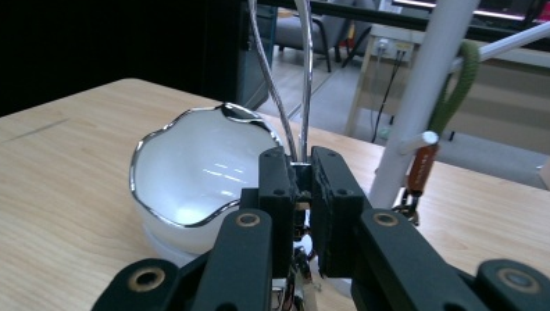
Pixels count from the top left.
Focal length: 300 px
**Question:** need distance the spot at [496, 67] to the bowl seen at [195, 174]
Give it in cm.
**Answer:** 146.8

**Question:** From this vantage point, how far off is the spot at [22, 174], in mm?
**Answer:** 339

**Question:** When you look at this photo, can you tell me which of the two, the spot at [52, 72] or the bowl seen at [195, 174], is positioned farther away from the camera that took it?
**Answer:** spot at [52, 72]

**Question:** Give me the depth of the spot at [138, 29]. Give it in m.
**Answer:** 1.274

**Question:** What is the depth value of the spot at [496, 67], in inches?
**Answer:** 50.4

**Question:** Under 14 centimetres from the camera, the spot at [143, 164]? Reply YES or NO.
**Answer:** NO

